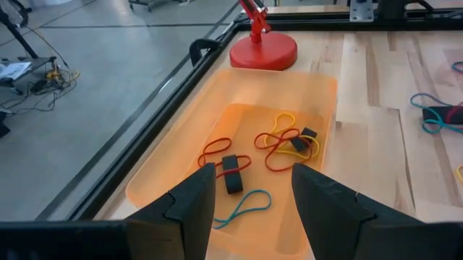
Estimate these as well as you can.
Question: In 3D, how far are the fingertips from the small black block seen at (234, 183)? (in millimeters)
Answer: ~178 millimeters.

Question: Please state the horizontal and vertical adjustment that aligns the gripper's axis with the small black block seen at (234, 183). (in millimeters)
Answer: 10 millimeters to the left, then 99 millimeters down.

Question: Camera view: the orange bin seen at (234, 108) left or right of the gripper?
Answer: Left.

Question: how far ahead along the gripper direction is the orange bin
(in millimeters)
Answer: ~302 millimeters.

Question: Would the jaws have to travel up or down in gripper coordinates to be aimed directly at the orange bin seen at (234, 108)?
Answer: Down.

